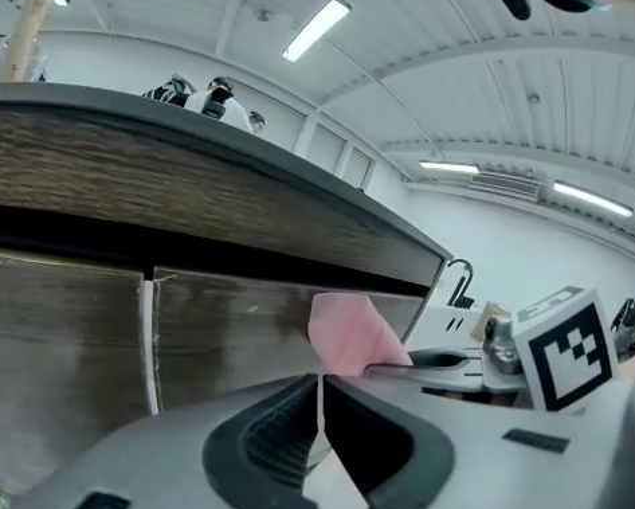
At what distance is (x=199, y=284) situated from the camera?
0.124 m

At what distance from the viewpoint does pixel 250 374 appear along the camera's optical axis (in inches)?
6.76

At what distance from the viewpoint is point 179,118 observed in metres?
0.086

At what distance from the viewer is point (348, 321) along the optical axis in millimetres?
181

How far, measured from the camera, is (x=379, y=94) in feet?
8.757

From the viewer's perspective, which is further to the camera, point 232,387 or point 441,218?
point 441,218

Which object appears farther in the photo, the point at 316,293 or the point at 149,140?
the point at 316,293

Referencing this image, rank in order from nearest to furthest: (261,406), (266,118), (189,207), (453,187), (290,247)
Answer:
(261,406) → (189,207) → (290,247) → (266,118) → (453,187)

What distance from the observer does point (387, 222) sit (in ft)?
0.649

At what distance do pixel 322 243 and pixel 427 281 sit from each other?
0.229 meters

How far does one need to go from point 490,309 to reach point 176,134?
4.044m

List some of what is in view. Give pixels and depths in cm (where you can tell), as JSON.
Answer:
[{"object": "doors", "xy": [30, 339]}, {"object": "pink cloth", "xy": [349, 336], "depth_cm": 17.8}]

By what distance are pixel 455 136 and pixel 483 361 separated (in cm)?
401.1

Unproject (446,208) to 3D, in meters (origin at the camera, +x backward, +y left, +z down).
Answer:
(-4.287, -2.969, -1.116)

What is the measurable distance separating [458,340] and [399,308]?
1.689 m

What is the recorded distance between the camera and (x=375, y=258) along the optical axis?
0.208m

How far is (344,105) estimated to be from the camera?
3.280m

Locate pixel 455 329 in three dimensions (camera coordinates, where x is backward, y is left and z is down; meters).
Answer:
(-1.259, -1.017, 0.527)
